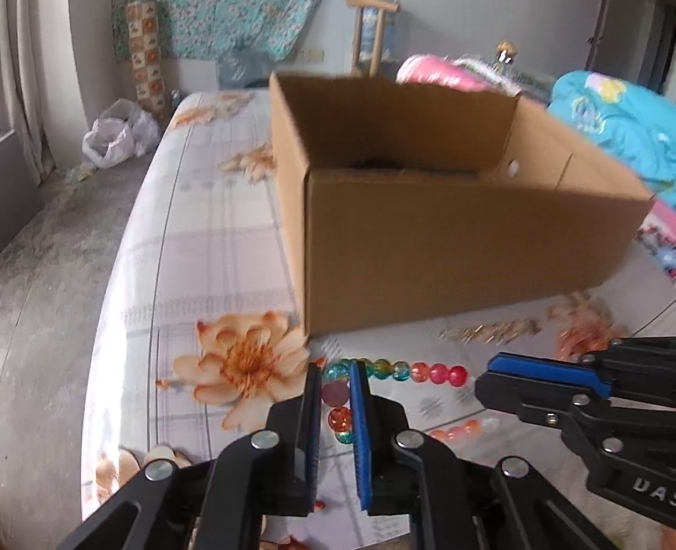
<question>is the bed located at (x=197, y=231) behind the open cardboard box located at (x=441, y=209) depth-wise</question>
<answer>yes</answer>
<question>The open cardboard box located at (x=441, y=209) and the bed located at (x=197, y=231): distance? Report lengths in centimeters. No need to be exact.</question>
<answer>21 cm</answer>
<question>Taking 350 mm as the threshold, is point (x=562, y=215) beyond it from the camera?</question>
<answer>no</answer>
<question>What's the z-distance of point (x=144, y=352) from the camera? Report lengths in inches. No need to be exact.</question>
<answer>7 in or so.</answer>
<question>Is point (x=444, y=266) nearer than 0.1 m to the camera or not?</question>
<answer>no</answer>
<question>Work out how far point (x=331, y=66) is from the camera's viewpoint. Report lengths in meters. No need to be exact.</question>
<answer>It's about 1.86 m away.</answer>
